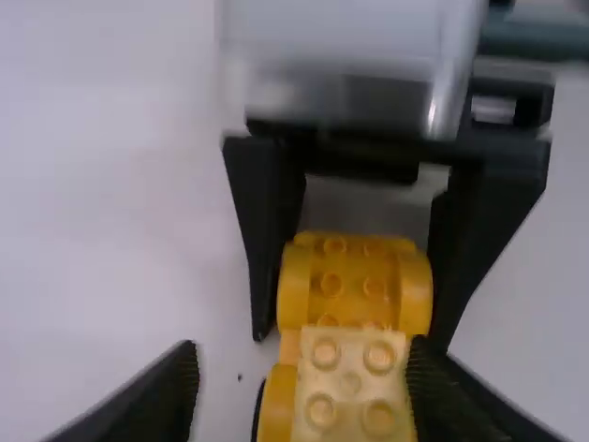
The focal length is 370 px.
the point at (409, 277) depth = 12 cm.
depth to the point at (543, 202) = 18 cm.
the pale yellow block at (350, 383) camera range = 10 cm.
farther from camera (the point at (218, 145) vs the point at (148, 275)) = The point at (218, 145).
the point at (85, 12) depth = 27 cm.
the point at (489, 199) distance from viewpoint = 10 cm.
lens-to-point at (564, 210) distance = 17 cm.
